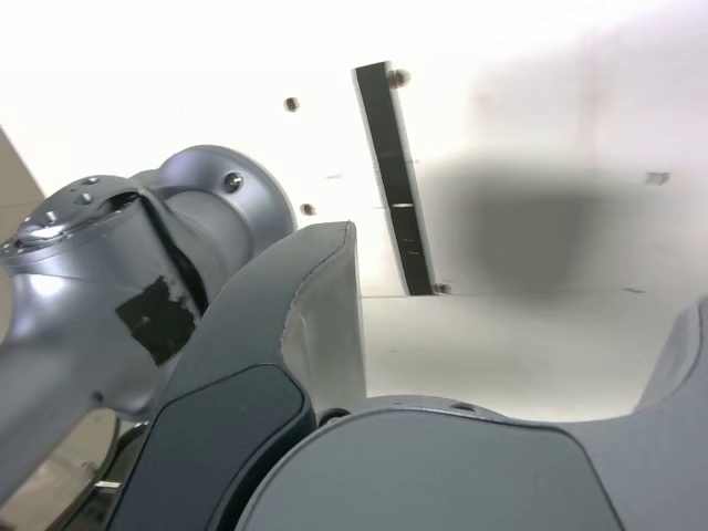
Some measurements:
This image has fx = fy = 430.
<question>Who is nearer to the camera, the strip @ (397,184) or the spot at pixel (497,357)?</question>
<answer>strip @ (397,184)</answer>
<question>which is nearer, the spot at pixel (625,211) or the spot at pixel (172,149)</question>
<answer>spot at pixel (625,211)</answer>
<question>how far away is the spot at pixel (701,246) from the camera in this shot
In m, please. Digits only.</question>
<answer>0.229</answer>
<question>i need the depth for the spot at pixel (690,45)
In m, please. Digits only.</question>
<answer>0.185</answer>
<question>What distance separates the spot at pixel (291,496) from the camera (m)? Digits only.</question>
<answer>0.053</answer>
